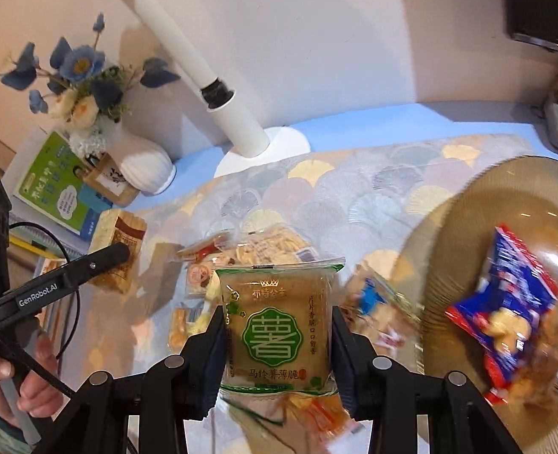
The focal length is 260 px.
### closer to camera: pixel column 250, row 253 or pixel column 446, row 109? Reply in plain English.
Pixel column 250, row 253 is the nearer one.

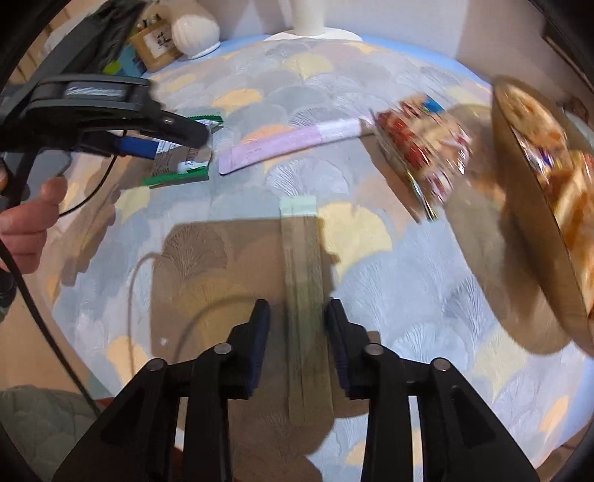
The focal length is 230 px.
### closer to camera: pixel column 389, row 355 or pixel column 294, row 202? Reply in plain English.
Pixel column 389, row 355 is the nearer one.

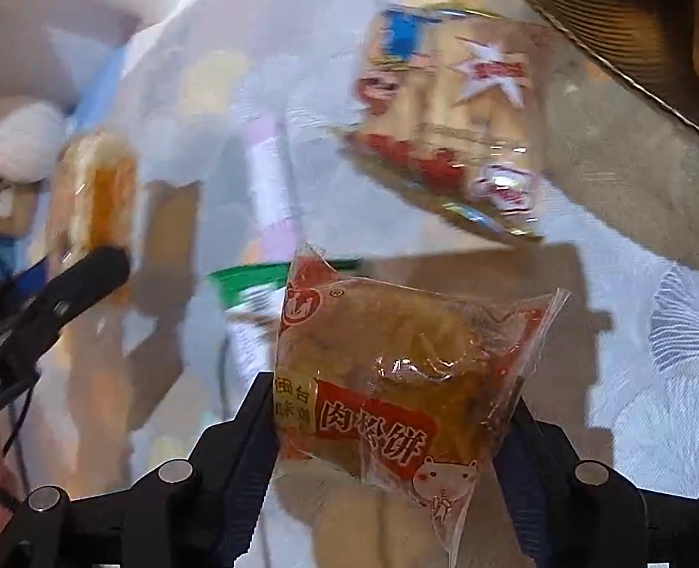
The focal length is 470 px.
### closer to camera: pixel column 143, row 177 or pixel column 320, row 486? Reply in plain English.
Pixel column 320, row 486 is the nearer one.

